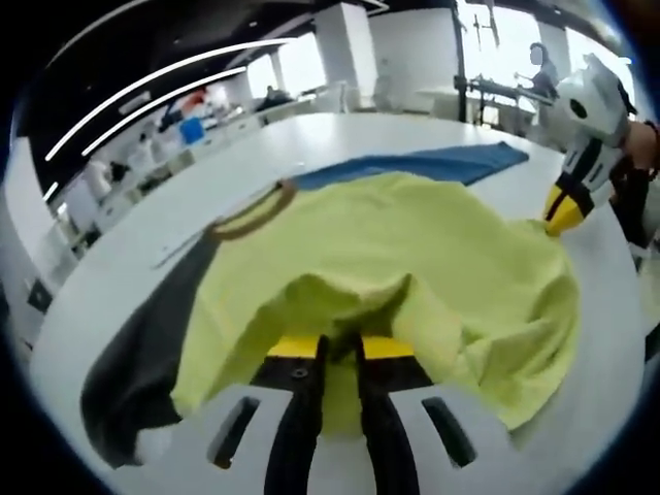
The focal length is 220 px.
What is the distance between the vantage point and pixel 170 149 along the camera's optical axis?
4.746 ft

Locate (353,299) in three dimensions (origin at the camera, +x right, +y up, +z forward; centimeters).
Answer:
(0.8, -2.9, 11.0)

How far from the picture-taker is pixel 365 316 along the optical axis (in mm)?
110

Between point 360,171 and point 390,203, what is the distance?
96 millimetres

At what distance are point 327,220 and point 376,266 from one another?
78mm

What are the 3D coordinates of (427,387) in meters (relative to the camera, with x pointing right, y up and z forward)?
(0.032, -0.051, 0.061)

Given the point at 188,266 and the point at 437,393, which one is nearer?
the point at 437,393

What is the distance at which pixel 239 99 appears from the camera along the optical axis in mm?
4416

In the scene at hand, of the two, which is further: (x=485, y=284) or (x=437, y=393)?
(x=485, y=284)

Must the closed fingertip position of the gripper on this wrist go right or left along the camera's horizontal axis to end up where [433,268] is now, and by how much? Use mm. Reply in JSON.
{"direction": "right", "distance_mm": 73}

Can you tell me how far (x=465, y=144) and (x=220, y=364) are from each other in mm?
474

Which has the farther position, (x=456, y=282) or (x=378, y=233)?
(x=378, y=233)

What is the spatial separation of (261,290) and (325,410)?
0.103 meters

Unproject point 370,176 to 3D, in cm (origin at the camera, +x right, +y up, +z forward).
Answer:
(4.0, 8.1, 25.8)

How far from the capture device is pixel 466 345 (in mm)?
103

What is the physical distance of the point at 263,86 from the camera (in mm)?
4328

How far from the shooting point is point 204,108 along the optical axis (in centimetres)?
399.1

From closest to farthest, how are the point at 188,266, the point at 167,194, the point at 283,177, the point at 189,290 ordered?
the point at 189,290 → the point at 188,266 → the point at 283,177 → the point at 167,194

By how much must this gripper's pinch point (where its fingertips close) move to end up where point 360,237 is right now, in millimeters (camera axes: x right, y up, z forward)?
(22, 55, 64)

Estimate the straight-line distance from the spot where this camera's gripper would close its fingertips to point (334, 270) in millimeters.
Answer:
51

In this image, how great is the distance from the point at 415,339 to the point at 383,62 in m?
4.938

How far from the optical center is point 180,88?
338.6 cm

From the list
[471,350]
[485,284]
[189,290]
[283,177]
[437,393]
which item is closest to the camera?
[437,393]

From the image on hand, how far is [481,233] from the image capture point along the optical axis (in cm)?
16.3

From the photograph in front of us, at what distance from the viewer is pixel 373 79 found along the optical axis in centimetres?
324.9

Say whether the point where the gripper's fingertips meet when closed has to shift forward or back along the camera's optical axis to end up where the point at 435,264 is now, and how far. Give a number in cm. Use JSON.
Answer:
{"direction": "forward", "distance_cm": 2.8}

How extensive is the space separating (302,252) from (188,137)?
2206 millimetres
